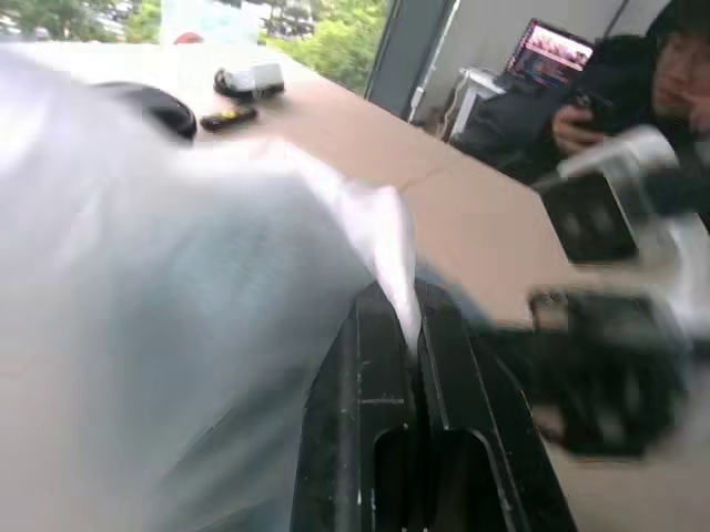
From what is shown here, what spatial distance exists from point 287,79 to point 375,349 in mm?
594

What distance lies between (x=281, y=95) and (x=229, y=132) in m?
0.140

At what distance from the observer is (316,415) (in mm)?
62

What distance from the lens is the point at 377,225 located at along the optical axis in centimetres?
9.0

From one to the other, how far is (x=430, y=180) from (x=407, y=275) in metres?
0.433

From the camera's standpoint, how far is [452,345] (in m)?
0.069

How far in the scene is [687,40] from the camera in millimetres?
826

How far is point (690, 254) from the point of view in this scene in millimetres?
140

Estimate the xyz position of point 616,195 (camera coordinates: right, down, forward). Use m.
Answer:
(0.088, -0.024, 0.141)

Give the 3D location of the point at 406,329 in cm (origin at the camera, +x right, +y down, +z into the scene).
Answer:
(0.9, 1.1, 7.3)

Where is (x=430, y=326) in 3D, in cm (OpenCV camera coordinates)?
(1.3, 1.0, 7.3)

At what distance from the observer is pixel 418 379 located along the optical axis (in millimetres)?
67

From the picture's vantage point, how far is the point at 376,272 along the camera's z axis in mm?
85

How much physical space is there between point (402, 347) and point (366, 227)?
0.030m

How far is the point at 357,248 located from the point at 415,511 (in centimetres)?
4.8

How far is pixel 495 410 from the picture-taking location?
0.060 meters

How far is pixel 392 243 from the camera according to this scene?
0.086m
